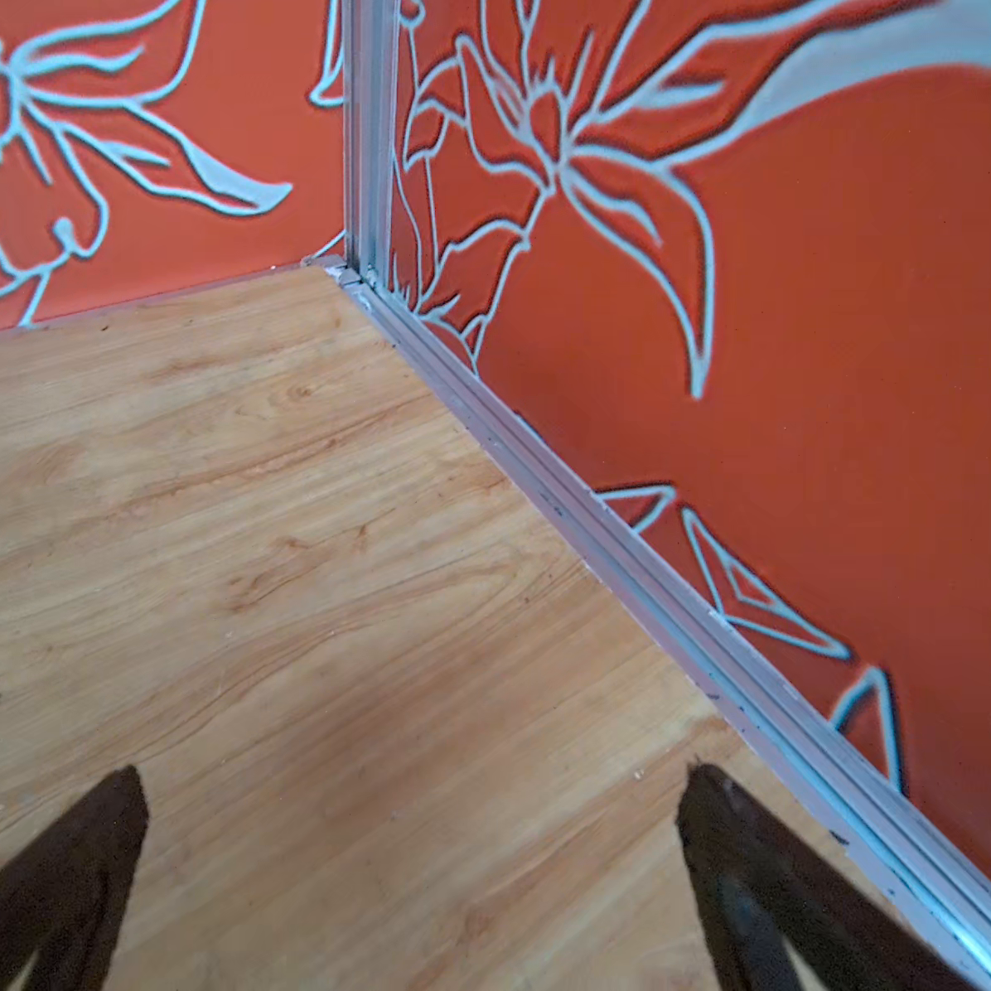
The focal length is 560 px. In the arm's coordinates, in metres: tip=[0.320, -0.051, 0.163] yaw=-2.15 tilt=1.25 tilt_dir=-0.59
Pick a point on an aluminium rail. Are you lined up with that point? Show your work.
Aluminium rail: pixel (627, 548)
Where the gripper would land, going straight down: (395, 941)
Gap right in the image ≈ 0.157 m
Gap up in the image ≈ 0.206 m
Image right, in the arm's axes = (cos(yaw), sin(yaw)) = (cos(-2.15), sin(-2.15)) = (-0.547, -0.837)
Image up, in the arm's axes = (-sin(yaw), cos(yaw)) = (0.837, -0.547)
Move = gap right × image right + gap up × image up = 0.157 × (-0.547, -0.837) + 0.206 × (0.837, -0.547) = (0.087, -0.244) m
New position = tip + move = (0.320, -0.051) + (0.087, -0.244) = (0.407, -0.295) m
Length of the move = √(0.087² + (-0.244)²) = 0.259 m
Lined up (within 0.02 m)? 0.259 ≥ 0.02, so no
